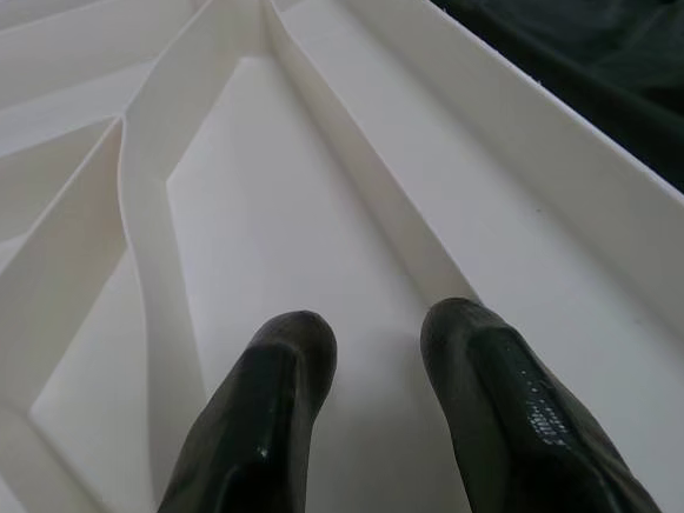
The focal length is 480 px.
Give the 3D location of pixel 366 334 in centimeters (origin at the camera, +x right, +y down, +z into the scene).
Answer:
(0.6, 1.9, 11.9)

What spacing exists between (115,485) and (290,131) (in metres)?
0.12

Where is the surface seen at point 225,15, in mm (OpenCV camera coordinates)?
(-47, -97, 192)

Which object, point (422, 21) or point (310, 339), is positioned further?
point (422, 21)

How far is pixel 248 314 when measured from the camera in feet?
0.42

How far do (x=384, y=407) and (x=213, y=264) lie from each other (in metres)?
0.07

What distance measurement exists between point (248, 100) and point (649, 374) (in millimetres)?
164

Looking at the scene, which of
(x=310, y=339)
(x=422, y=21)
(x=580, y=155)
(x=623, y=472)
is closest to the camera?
(x=623, y=472)

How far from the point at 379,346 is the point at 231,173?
3.33 inches

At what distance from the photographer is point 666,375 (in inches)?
4.17

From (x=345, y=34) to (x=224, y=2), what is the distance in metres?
0.05

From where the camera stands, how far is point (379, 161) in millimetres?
143

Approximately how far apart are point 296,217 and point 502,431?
99mm

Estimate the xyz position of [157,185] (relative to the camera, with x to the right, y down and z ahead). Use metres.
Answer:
(-0.060, -0.023, 0.155)

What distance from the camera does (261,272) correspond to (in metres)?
0.14

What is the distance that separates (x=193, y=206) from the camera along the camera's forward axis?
0.508 feet

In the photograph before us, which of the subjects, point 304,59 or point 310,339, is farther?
point 304,59

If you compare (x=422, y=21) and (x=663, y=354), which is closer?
(x=663, y=354)

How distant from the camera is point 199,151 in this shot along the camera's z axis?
0.576 ft

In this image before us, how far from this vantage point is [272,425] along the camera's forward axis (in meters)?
0.06

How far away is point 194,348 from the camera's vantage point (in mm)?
123

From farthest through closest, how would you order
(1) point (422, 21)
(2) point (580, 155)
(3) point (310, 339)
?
(1) point (422, 21) > (2) point (580, 155) > (3) point (310, 339)

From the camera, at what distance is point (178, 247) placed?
0.472 feet
